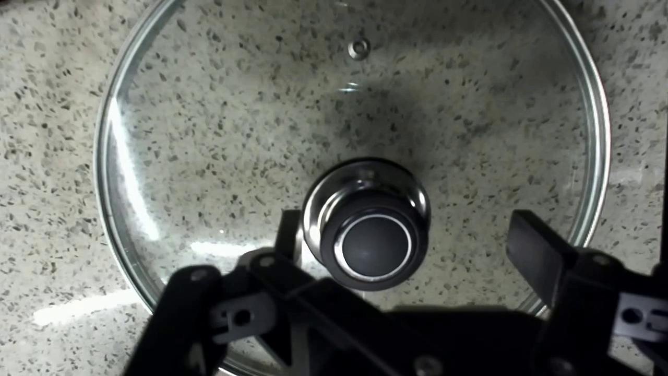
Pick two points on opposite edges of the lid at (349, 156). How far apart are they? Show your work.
True size ≈ 27.0 cm
Opposite edges: (95, 156), (609, 156)
Size in pixels = 609 - 95 = 514 px
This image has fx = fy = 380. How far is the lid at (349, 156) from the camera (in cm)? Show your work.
Distance from the camera = focal length * true size / size in pixels = 380 * 27.0 / 514 = 20.0 cm
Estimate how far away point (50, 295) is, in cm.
22.2
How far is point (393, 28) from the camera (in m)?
0.184
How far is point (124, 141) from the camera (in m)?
0.195
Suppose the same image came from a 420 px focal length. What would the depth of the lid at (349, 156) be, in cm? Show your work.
Distance from the camera = focal length * true size / size in pixels = 420 * 27.0 / 514 = 22.1 cm
